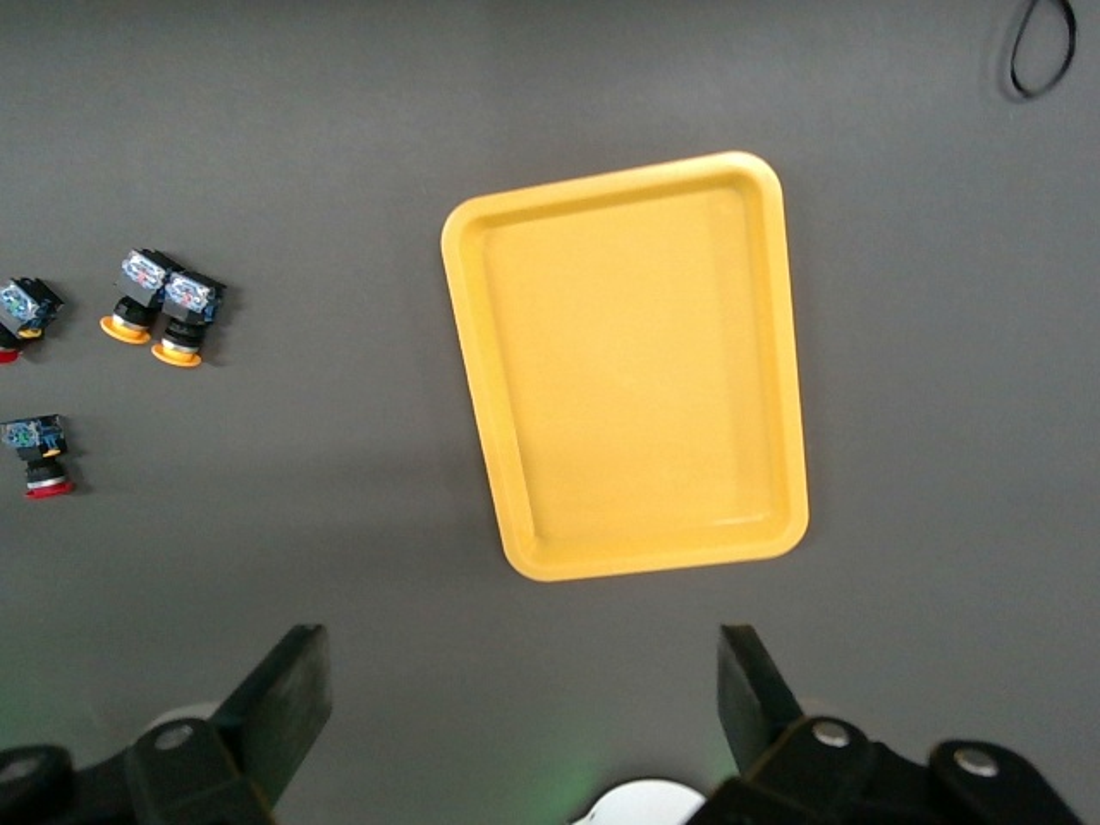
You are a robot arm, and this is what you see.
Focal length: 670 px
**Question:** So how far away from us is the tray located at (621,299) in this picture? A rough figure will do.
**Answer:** 55 centimetres.

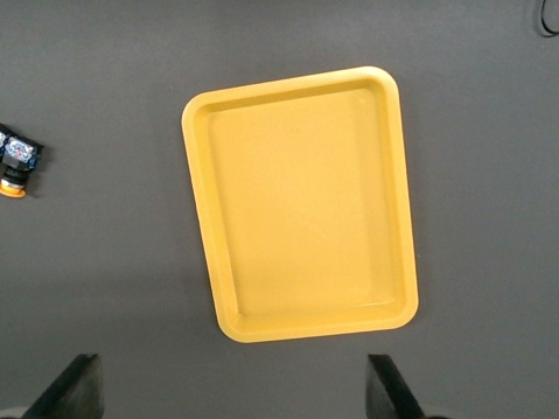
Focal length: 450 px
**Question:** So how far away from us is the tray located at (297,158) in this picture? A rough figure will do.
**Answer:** 59 centimetres.

